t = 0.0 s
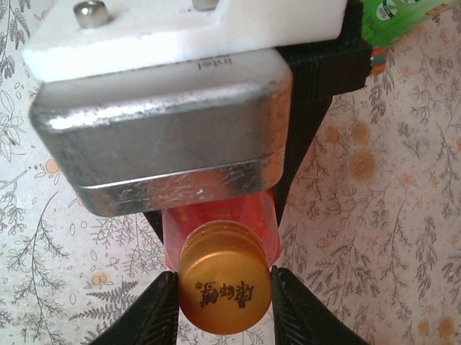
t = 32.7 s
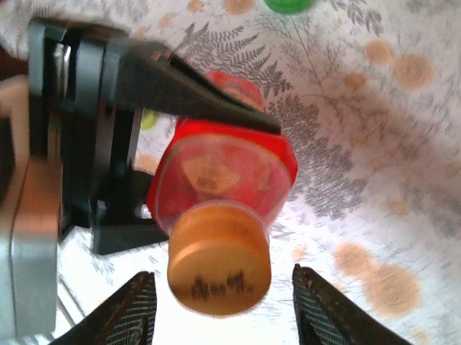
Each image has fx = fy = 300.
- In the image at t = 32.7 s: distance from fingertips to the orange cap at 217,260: 0.7 inches
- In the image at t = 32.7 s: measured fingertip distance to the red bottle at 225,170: 1.6 inches
